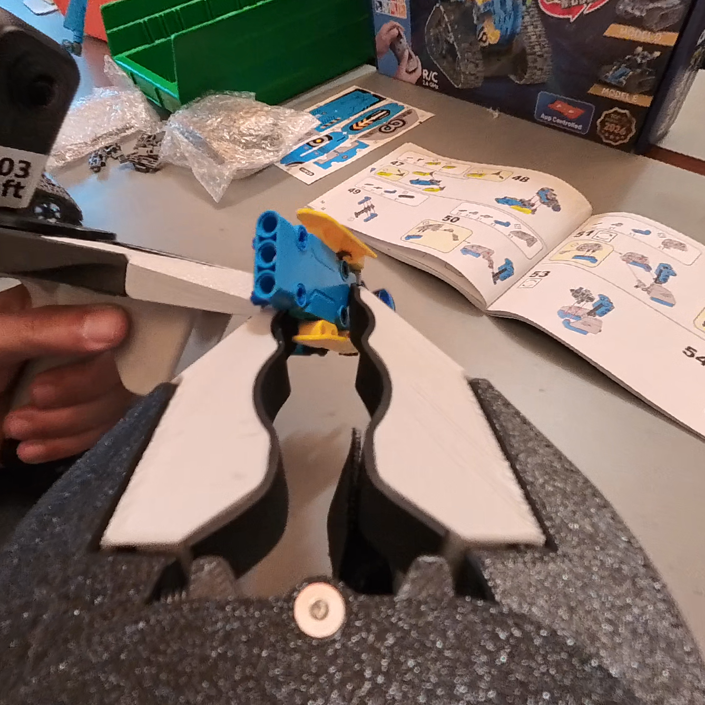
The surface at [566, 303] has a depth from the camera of 26 centimetres.
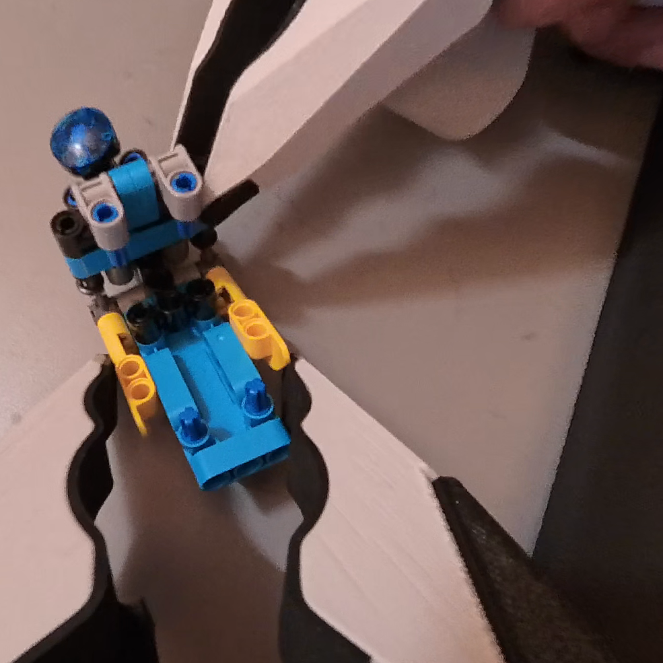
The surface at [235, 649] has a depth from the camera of 12 centimetres.
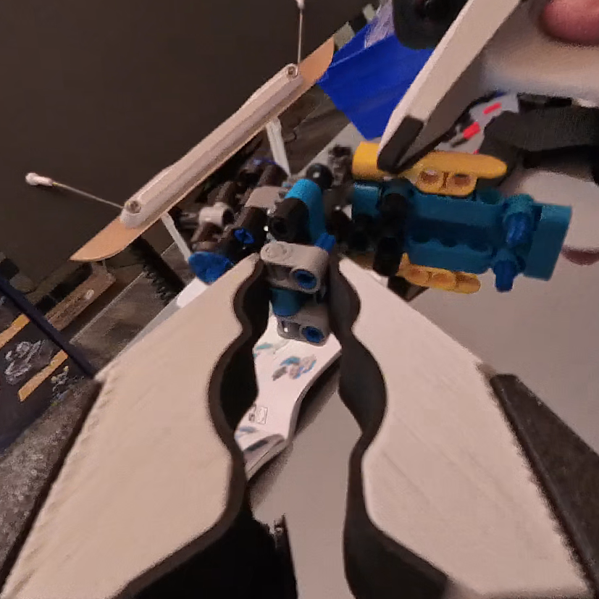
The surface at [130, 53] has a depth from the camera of 53 centimetres.
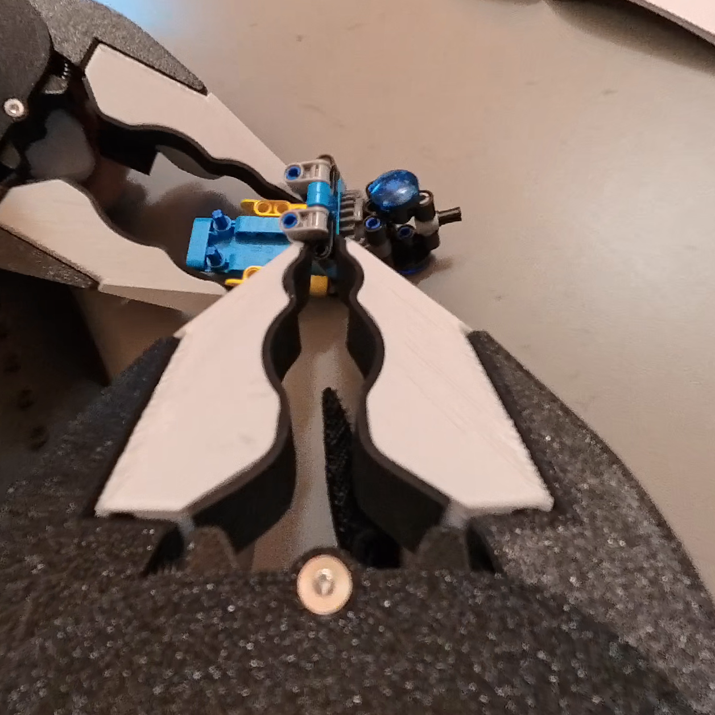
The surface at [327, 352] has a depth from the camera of 18 centimetres.
